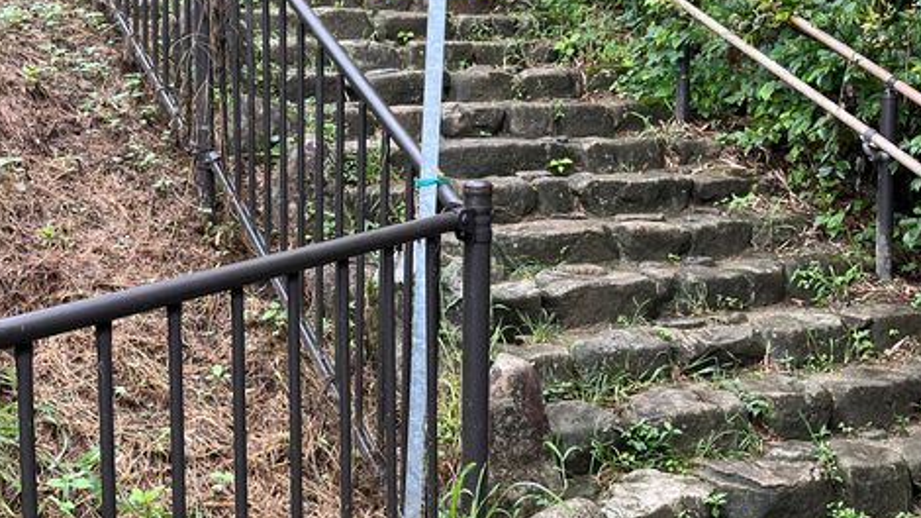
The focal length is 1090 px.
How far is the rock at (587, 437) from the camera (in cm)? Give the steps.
Edge pixels: (582, 401), (582, 474)
True size ≈ 19.9 cm
Size in pixels = 474 − 401 = 73 px
Distance = focal length × true size ÷ size in pixels = 1090 × 19.9 ÷ 73 = 297.1 cm
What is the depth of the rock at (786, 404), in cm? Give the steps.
Edge pixels: (742, 400), (831, 401)
True size ≈ 26.3 cm
Size in pixels = √((831 − 742)² + (401 − 400)²) = 89 px
Distance = focal length × true size ÷ size in pixels = 1090 × 26.3 ÷ 89 = 322.1 cm
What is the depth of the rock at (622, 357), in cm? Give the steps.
Edge pixels: (570, 355), (672, 351)
True size ≈ 30.5 cm
Size in pixels = √((672 − 570)² + (355 − 351)²) = 102 px
Distance = focal length × true size ÷ size in pixels = 1090 × 30.5 ÷ 102 = 325.9 cm
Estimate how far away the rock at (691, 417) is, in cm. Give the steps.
Edge pixels: (620, 417), (747, 417)
True size ≈ 36.1 cm
Size in pixels = 747 − 620 = 127 px
Distance = focal length × true size ÷ size in pixels = 1090 × 36.1 ÷ 127 = 309.8 cm
